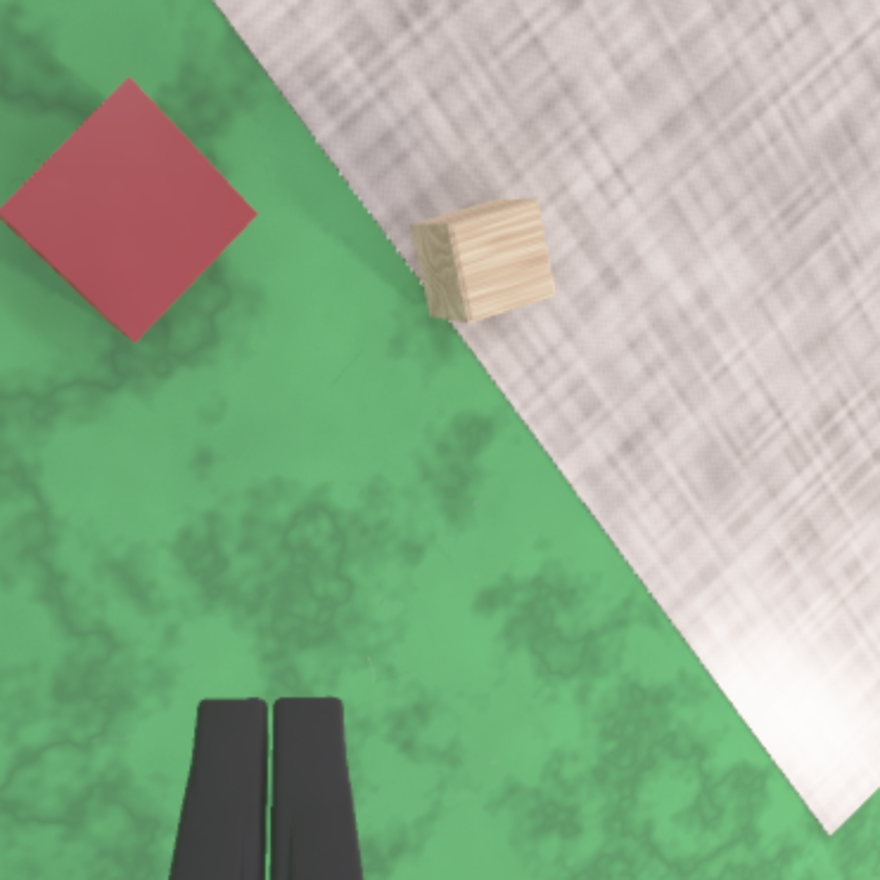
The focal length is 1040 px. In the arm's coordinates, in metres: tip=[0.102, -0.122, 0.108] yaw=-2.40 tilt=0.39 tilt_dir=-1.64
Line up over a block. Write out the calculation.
Block: at (126, 212)
Going straight down, the gripper lands at: (103, 440)
Offset right in the image ≈ 0.004 m
Offset up in the image ≈ 0.070 m
Image right, in the arm's axes = (cos(yaw), sin(yaw)) = (cos(-2.40), sin(-2.40)) = (-0.737, -0.675)
Image up, in the arm's axes = (-sin(yaw), cos(yaw)) = (0.675, -0.737)
Move = offset right × image right + offset up × image up = 0.004 × (-0.737, -0.675) + 0.070 × (0.675, -0.737) = (0.044, -0.054) m
Goal = tip + move = (0.102, -0.122) + (0.044, -0.054) = (0.146, -0.176) m
Length of the move = √(0.044² + (-0.054)²) = 0.070 m
Lined up to begin with (within 0.02 m)? 0.070 ≥ 0.02, so no
